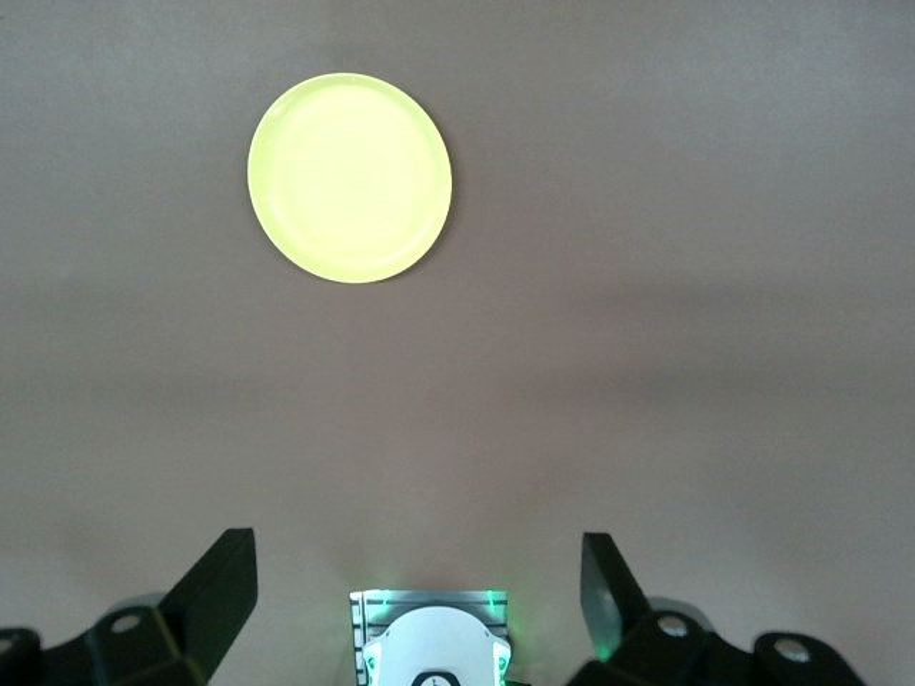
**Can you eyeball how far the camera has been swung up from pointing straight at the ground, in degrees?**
18 degrees.

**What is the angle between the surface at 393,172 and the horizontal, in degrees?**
2 degrees.

